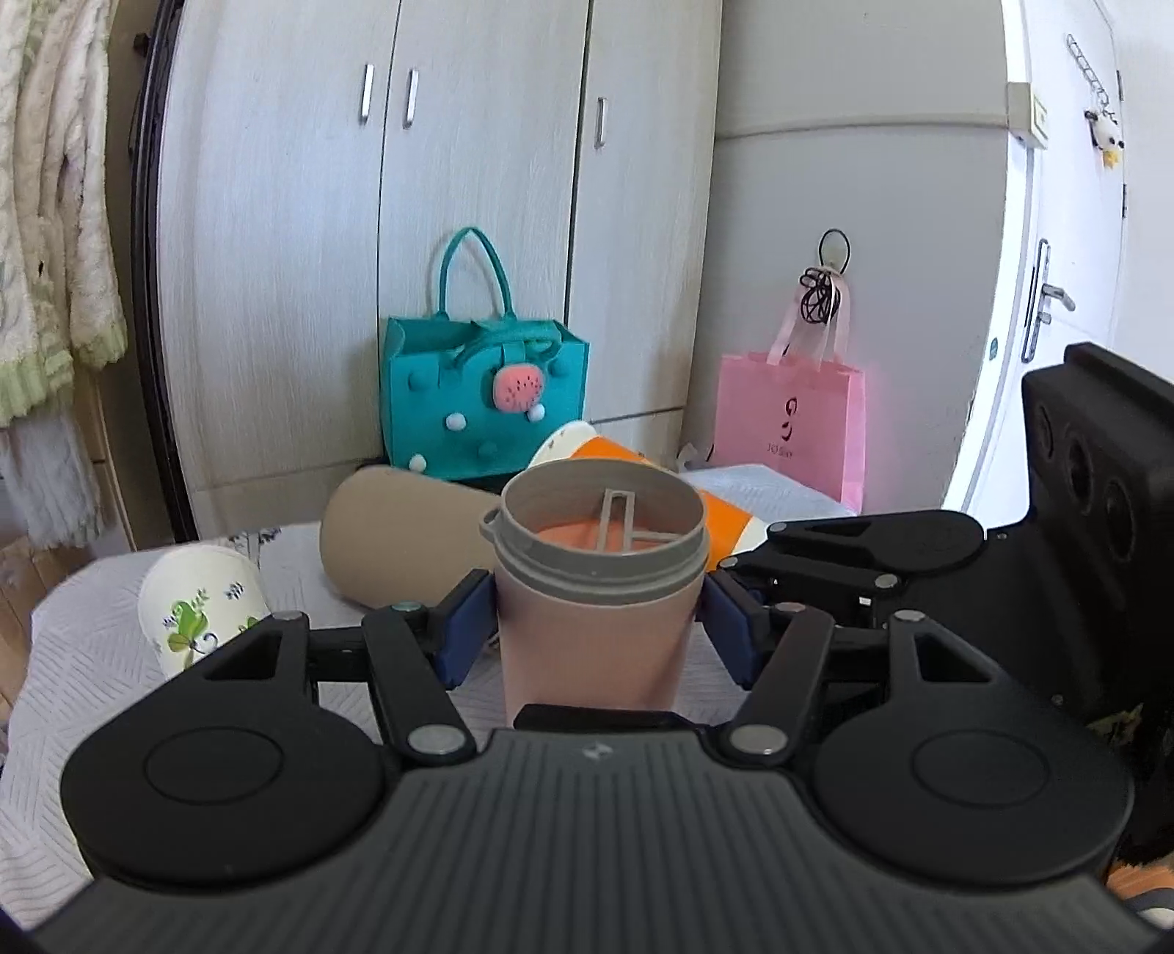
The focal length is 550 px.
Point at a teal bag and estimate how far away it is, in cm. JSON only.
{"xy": [458, 385], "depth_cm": 70.2}
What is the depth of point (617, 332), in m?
1.07
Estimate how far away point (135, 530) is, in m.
0.77
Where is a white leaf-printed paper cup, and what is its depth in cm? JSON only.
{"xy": [202, 594], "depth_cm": 17.0}
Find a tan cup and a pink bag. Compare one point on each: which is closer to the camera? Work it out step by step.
Tan cup: pixel (601, 624), depth ~ 12.5 cm
Pink bag: pixel (789, 409), depth ~ 93.0 cm
Comparison: 12.5 < 93.0
Answer: tan cup
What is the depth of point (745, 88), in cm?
96.0
